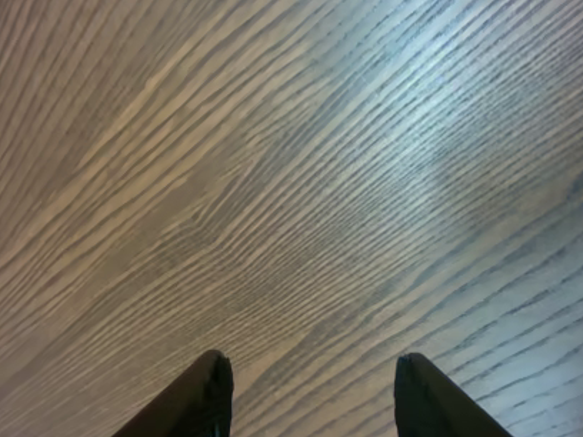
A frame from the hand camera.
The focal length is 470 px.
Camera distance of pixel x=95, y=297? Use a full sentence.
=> Relative to the camera, pixel x=95, y=297 sits at a depth of 32.5 cm.
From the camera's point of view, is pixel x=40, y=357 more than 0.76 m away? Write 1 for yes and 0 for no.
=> 0
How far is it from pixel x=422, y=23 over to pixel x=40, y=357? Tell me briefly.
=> From pixel x=422, y=23 to pixel x=40, y=357 it is 36.0 cm.
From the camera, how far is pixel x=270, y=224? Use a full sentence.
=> Seen from the camera, pixel x=270, y=224 lies at a depth of 25.1 cm.
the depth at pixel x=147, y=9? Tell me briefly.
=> Measured from the camera, pixel x=147, y=9 is 24.7 cm away.
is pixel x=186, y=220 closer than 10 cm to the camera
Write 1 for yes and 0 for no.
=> 0
